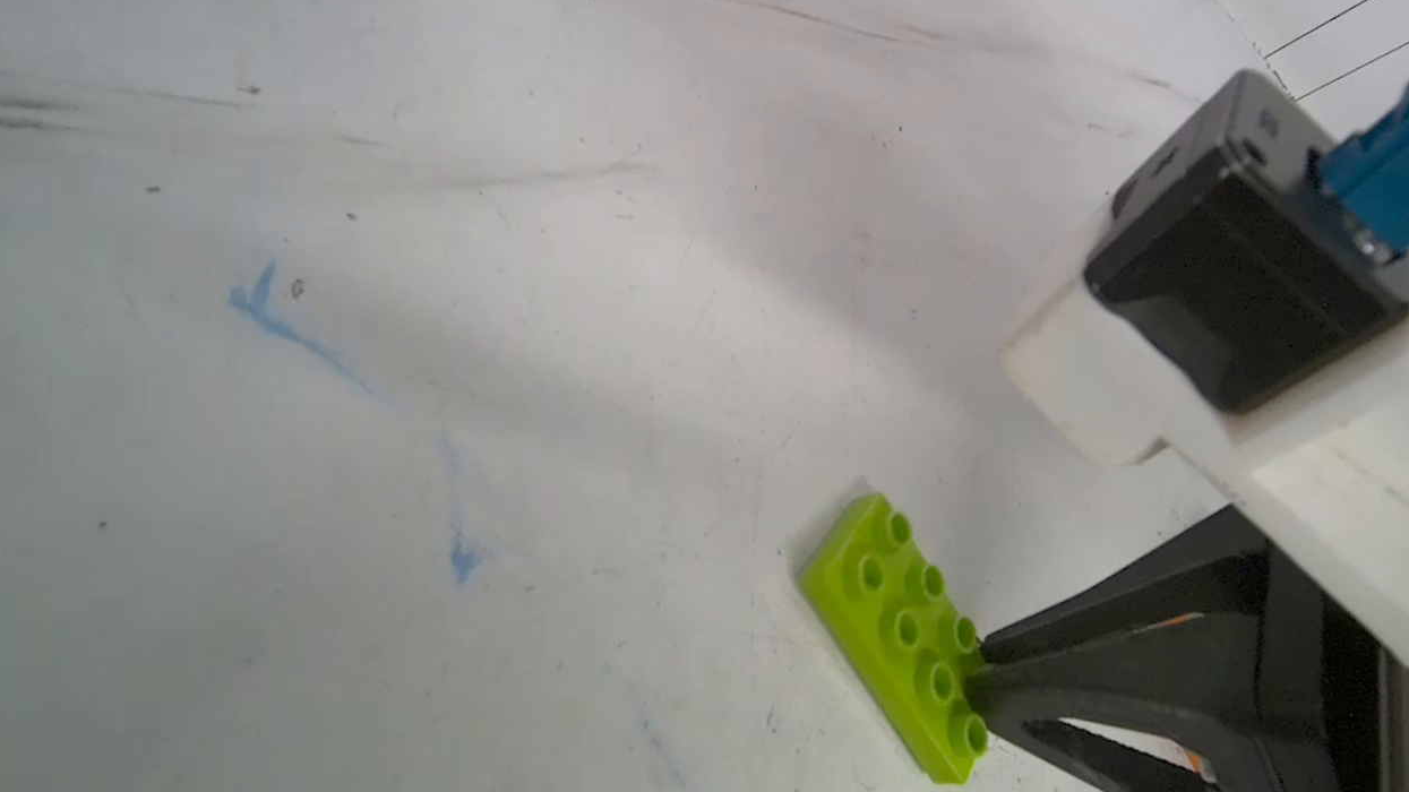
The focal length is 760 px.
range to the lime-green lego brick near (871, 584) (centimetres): 19
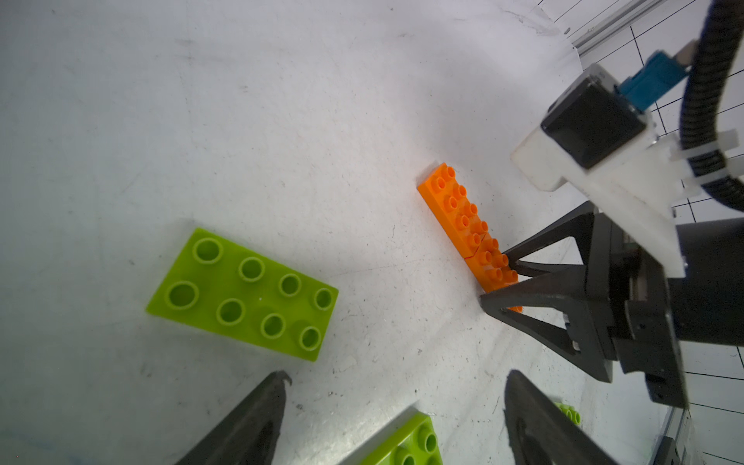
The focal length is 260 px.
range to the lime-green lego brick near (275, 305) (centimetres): 11
